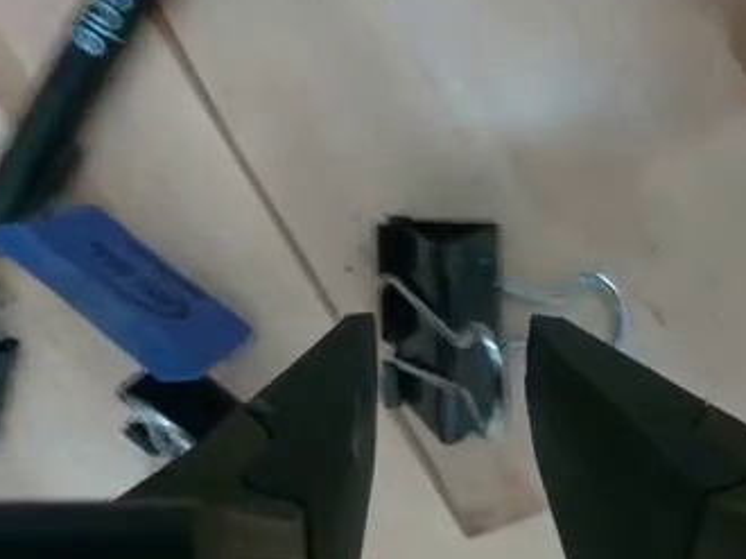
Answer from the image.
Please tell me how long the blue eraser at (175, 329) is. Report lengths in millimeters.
Roughly 44 millimeters
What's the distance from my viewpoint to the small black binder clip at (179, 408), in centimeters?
Roughly 14.3 centimeters
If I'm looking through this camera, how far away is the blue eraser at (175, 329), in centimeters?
Roughly 13.2 centimeters
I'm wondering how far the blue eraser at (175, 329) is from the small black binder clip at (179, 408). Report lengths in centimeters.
Roughly 2.0 centimeters
